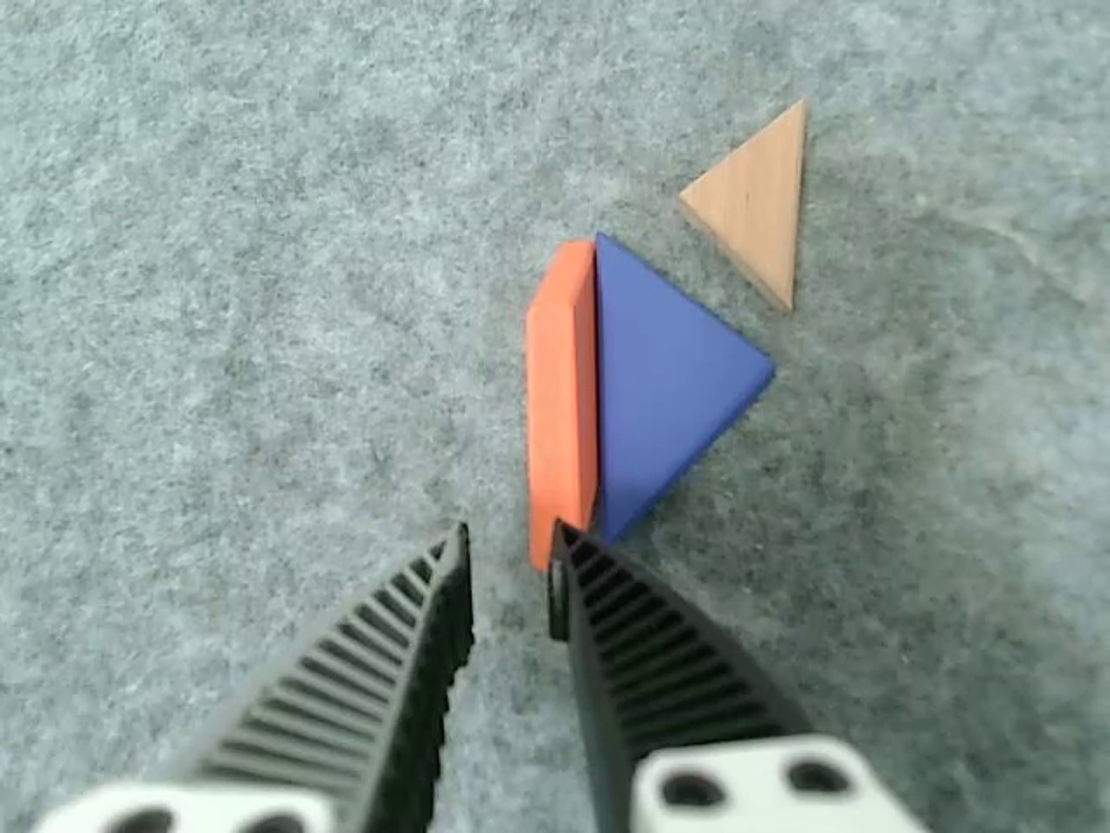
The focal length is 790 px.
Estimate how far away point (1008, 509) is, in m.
0.14
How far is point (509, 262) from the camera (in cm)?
16.9
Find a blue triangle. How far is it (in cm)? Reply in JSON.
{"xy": [668, 380], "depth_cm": 14.4}
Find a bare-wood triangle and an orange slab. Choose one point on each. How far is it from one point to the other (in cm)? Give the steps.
Bare-wood triangle: at (757, 200), depth ≈ 15.1 cm
Orange slab: at (562, 406), depth ≈ 13.6 cm
Offset in the image plane ≈ 5.5 cm
Depth offset = 15.1 − 13.6 = 1.5 cm
Straight-line distance = √(offset in the image plane² + depth offset²) = √(5.5² + 1.5²) = 5.7 cm
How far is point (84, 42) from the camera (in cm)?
21.7
